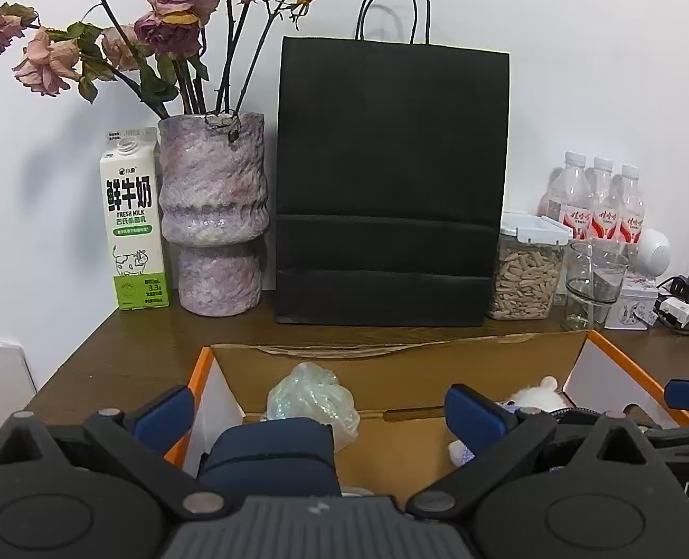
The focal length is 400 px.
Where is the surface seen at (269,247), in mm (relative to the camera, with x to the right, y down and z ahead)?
(-93, -40, 486)

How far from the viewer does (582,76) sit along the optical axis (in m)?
0.460

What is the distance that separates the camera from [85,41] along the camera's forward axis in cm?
30.5

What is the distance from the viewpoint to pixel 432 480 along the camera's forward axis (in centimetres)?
24.2

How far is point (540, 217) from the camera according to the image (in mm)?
533

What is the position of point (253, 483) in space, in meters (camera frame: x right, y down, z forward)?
(-0.036, 0.083, 0.142)

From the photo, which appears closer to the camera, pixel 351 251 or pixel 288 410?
pixel 288 410

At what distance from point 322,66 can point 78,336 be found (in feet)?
1.985

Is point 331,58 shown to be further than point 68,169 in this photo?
No

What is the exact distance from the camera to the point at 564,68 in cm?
45.7

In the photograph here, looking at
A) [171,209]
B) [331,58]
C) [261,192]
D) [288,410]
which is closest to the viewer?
[288,410]

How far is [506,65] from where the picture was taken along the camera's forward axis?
35.4cm

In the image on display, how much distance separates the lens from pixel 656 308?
1.644 feet

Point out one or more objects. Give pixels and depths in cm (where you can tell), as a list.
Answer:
- milk carton (134,234): 43.3 cm
- open cardboard box (376,358): 28.5 cm
- tall black paper bag (388,190): 41.4 cm
- navy zip pouch (270,451): 17.4 cm
- crumpled clear plastic bag (314,402)

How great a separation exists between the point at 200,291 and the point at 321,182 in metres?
0.190

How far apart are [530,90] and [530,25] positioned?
105 mm

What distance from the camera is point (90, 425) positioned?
77 millimetres

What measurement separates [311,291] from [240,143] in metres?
0.182
